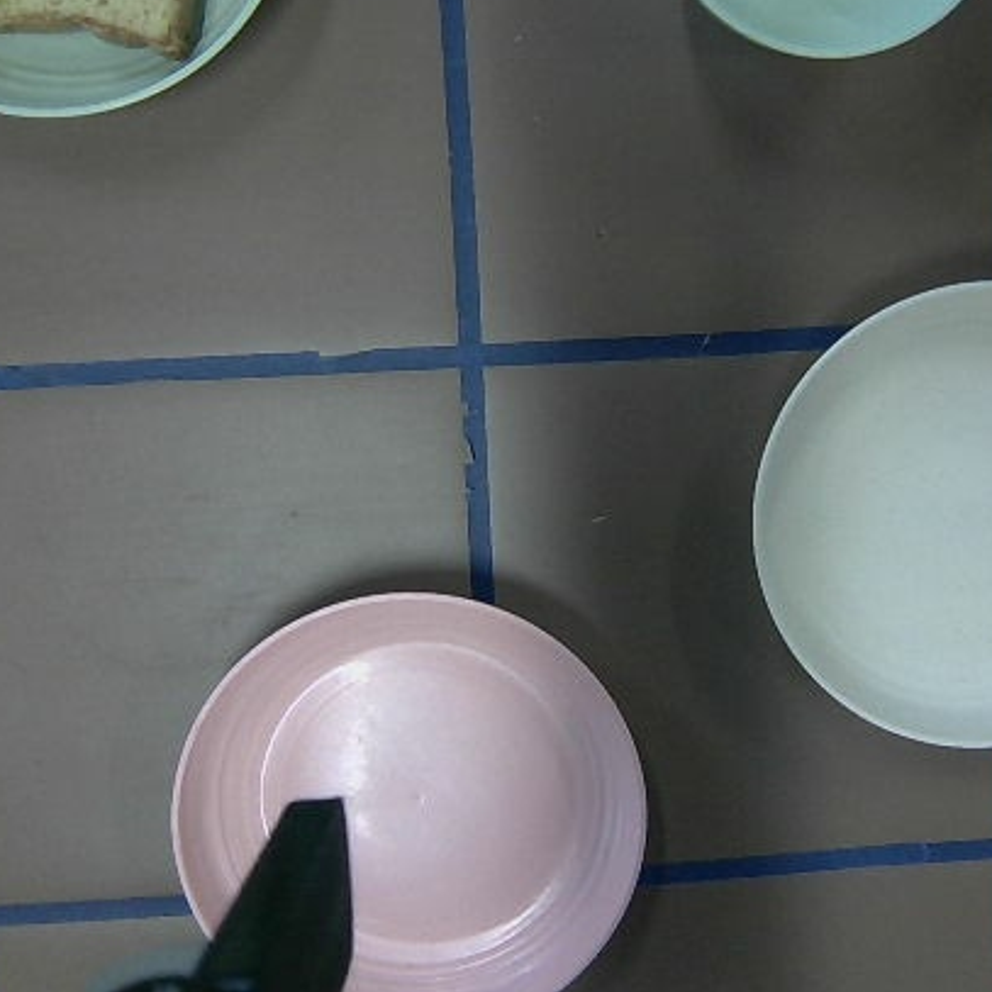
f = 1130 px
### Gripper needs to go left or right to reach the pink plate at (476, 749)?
left

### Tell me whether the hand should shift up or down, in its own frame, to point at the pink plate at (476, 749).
down

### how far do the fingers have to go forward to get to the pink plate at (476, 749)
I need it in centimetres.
33.8 cm

